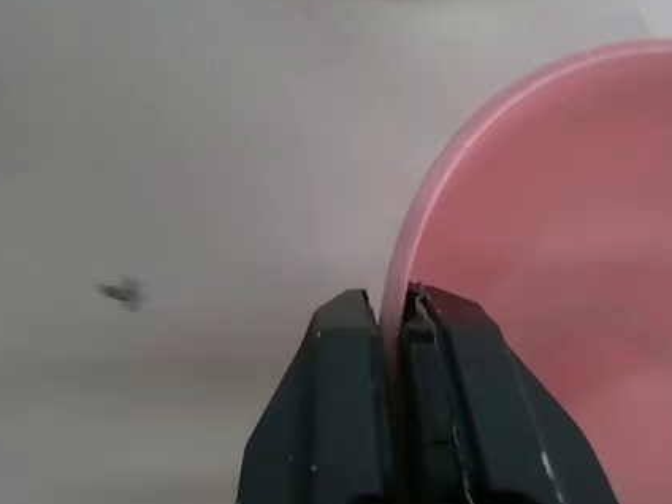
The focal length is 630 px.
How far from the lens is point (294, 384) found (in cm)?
7.1

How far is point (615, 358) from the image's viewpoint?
13.9 centimetres

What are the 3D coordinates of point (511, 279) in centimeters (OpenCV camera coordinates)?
(3.7, 0.6, 13.2)

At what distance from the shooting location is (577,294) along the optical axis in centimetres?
13.7

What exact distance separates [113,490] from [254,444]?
67 millimetres

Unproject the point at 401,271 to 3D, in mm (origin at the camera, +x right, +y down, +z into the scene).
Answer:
(9, 3, 87)

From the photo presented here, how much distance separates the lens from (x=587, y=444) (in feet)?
0.213

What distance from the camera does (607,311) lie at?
13.9 centimetres

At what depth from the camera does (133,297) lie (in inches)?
5.77

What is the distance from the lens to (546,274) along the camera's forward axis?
0.441ft

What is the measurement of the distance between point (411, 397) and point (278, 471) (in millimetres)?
19

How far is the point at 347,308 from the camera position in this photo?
0.084m

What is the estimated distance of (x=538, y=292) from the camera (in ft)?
0.441

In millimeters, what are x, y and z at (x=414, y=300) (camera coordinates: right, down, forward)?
(11, 7, 85)

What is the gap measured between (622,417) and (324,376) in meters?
0.096
